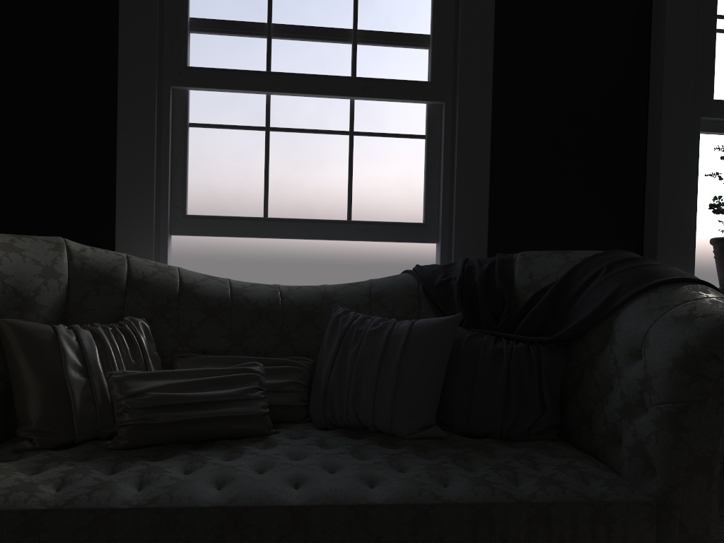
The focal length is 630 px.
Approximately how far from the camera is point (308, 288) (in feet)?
8.93

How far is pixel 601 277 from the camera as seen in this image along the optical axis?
2274mm

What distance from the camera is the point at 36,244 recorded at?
236 cm

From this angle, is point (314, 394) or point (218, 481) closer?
point (218, 481)

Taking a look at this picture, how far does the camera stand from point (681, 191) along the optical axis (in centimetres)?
334

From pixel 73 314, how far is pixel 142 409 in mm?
632

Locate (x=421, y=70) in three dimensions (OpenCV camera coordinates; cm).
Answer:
(30, -109, 321)

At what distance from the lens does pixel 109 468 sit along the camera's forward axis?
182cm

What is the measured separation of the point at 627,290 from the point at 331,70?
6.02 feet

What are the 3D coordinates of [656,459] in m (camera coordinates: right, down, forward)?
(0.84, 0.50, 1.78)

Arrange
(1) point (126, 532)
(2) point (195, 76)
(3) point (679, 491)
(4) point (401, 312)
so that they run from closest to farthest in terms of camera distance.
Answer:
1. (1) point (126, 532)
2. (3) point (679, 491)
3. (4) point (401, 312)
4. (2) point (195, 76)

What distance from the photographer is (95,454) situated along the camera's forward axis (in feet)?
6.34

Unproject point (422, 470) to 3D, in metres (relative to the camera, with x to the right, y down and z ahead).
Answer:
(0.18, 0.55, 1.84)

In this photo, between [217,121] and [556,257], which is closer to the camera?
[556,257]

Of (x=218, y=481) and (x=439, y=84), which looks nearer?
(x=218, y=481)

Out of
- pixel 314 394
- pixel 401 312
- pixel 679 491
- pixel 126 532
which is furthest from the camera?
pixel 401 312

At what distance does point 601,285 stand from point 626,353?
1.01 feet

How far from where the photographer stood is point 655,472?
1815 mm

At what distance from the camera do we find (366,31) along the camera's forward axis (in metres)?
3.17

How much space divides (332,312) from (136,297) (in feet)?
2.55

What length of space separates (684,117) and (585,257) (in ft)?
4.78

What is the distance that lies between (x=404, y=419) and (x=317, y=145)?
5.31 ft

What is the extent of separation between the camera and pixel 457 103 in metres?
3.20
